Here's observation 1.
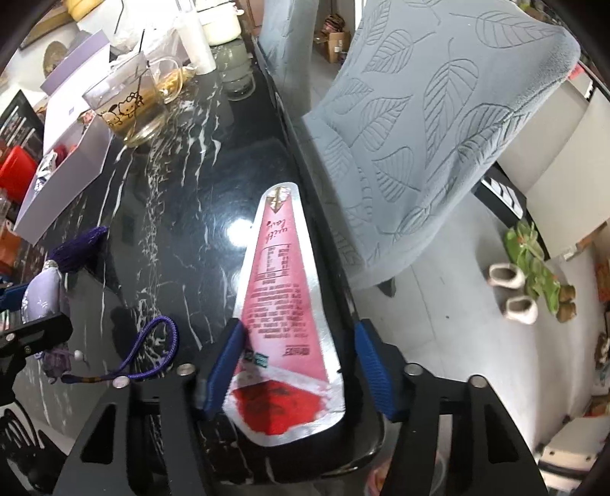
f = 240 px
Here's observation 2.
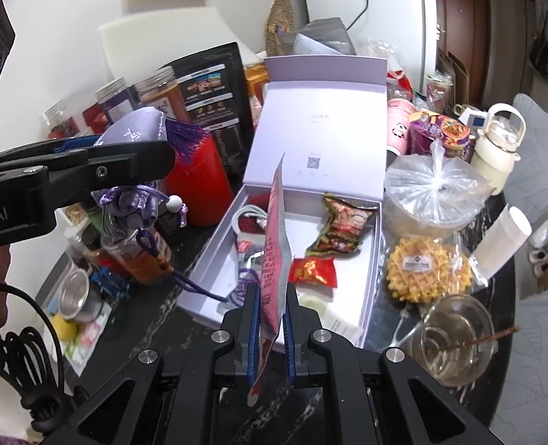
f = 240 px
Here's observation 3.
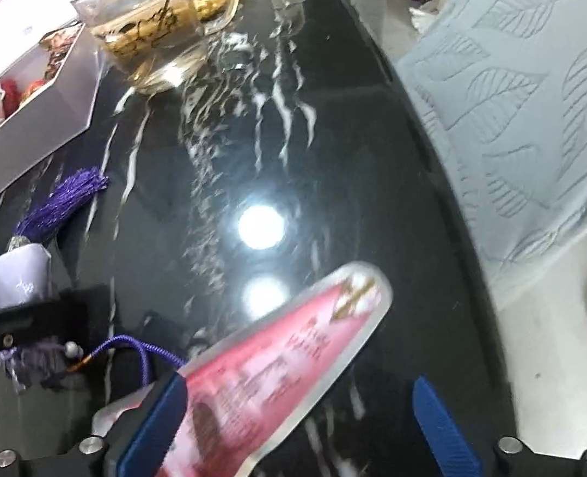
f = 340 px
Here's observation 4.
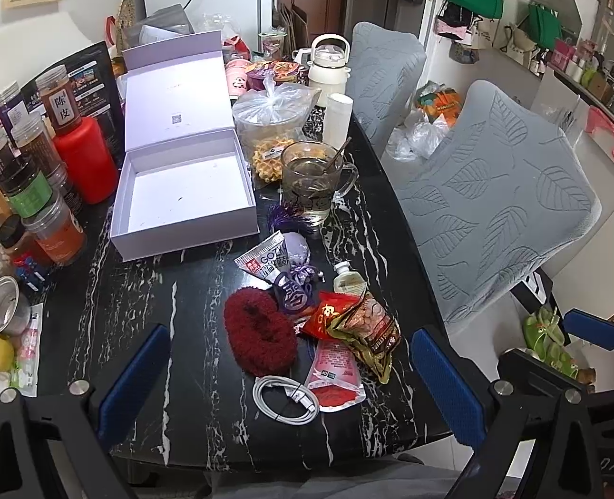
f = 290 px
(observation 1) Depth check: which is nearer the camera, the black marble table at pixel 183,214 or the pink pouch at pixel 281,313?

The pink pouch

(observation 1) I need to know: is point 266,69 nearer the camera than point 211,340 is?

No

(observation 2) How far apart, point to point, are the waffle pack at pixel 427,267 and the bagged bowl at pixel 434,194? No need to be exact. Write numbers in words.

Ninety-six millimetres

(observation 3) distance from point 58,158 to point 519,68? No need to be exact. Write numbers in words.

Four hundred eighty-three millimetres

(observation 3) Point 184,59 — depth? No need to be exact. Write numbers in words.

Two hundred twenty-four millimetres

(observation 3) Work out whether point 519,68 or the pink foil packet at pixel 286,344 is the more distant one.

Point 519,68

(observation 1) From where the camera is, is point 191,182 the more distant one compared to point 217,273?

Yes

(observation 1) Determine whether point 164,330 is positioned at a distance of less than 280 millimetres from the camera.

Yes

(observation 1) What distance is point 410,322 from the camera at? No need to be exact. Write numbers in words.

Seven hundred ninety-five millimetres

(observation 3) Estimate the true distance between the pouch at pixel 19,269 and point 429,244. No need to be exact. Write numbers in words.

Two hundred five millimetres

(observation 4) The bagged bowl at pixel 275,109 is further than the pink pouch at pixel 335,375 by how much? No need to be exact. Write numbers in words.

One hundred eighty-one millimetres

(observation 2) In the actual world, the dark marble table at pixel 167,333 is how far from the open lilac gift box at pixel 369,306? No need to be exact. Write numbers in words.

Two hundred seventy-six millimetres

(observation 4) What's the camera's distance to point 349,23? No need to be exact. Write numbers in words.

Two thousand nine hundred eight millimetres

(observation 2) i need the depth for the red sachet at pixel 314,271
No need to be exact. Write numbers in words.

Two hundred ninety-one millimetres

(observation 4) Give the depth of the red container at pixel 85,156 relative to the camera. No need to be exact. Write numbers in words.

Three hundred seventy-eight millimetres

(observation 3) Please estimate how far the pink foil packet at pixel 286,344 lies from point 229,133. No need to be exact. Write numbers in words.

One hundred thirty-seven millimetres

